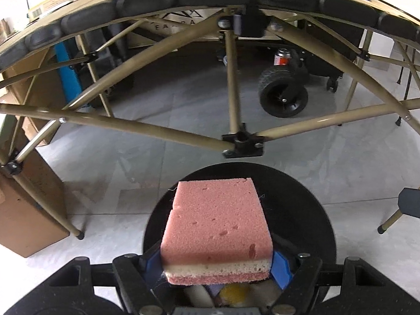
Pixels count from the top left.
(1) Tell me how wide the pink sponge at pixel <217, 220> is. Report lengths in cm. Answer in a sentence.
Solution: To grasp the pink sponge at pixel <217, 220>, the gripper must open about 6.7 centimetres.
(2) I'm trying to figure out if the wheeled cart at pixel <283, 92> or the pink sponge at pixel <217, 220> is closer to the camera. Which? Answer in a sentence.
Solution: Checking the wheeled cart at pixel <283, 92> against the pink sponge at pixel <217, 220>, the one with less depth is the pink sponge.
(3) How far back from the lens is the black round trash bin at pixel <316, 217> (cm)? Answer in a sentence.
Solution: The camera is separated from the black round trash bin at pixel <316, 217> by 26.5 centimetres.
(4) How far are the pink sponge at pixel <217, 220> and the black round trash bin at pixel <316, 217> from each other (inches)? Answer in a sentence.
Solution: The real-world distance between the pink sponge at pixel <217, 220> and the black round trash bin at pixel <316, 217> is approximately 6.6 inches.
